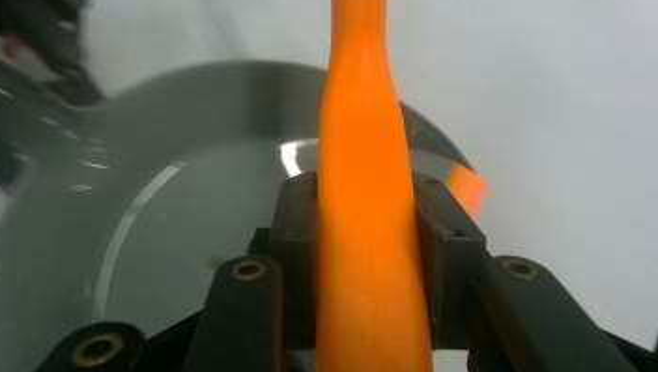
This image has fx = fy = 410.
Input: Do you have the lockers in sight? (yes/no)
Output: No
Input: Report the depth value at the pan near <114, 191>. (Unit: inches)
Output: ~7.3 inches
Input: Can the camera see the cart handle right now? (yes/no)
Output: No
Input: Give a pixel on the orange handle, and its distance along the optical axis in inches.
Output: <363, 184>, 3.6 inches
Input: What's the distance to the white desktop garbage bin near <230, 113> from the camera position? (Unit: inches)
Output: I can't see the white desktop garbage bin here.
